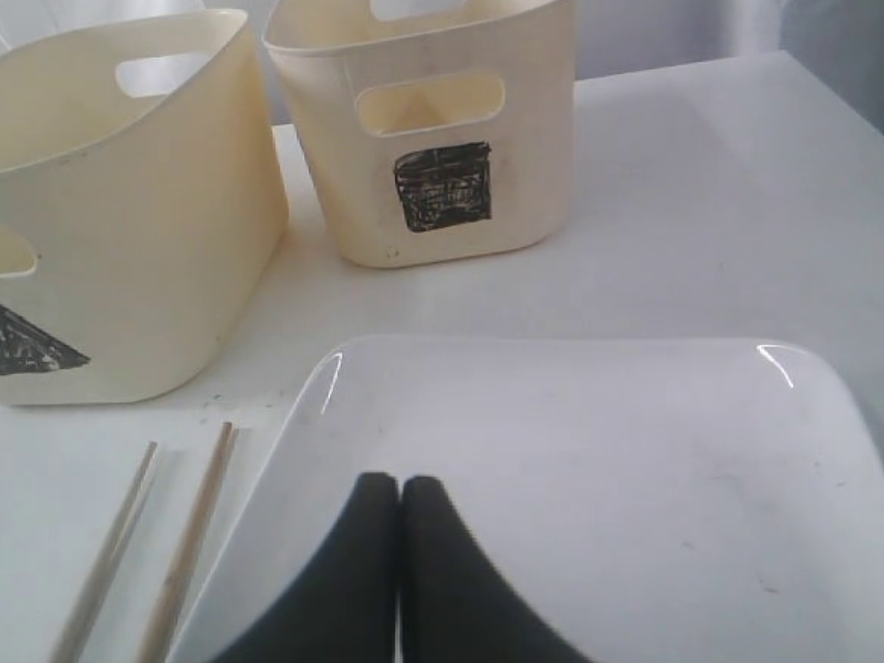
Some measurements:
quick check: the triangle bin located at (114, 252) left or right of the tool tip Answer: left
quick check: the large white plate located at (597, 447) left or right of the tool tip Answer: right
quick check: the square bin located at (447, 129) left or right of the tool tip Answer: right
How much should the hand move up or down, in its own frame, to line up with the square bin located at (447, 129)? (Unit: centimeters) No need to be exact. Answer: up by 3 cm
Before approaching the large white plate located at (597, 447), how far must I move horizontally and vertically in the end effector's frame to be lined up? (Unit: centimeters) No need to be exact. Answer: right by 9 cm, down by 9 cm
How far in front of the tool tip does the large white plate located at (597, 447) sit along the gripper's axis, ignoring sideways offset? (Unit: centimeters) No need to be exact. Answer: 18 cm
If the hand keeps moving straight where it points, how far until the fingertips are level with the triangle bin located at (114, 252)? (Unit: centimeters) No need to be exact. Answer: 25 cm
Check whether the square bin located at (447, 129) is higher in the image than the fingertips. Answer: yes
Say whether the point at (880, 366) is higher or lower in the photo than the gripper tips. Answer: higher
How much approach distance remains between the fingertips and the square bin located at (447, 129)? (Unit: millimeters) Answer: 313 mm
